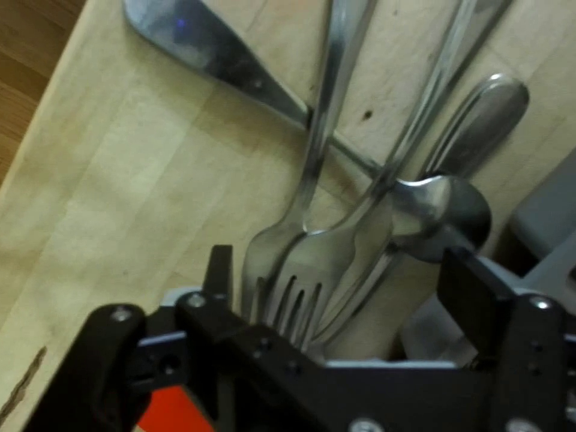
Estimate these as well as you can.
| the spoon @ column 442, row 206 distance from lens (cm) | 17.4 |
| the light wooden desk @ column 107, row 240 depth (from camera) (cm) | 16.1 |
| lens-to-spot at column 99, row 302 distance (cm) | 17.2 |
